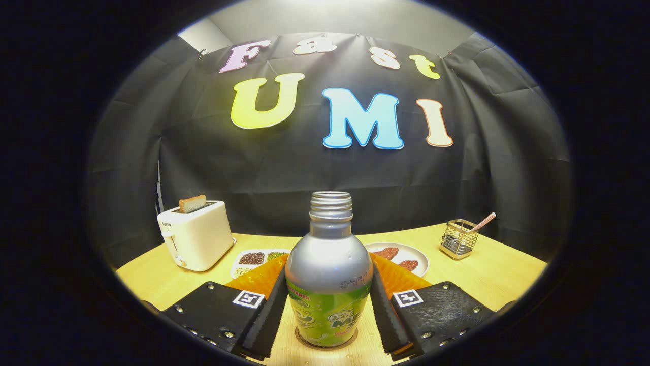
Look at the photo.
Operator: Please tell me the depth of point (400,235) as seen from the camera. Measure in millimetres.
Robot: Roughly 502 mm
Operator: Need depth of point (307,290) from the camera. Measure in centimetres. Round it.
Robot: Roughly 8 cm
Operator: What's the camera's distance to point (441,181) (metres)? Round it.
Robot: Roughly 0.64 m
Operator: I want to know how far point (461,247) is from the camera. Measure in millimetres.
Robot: Roughly 295 mm
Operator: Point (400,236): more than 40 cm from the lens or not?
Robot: Yes
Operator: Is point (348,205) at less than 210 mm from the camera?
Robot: Yes
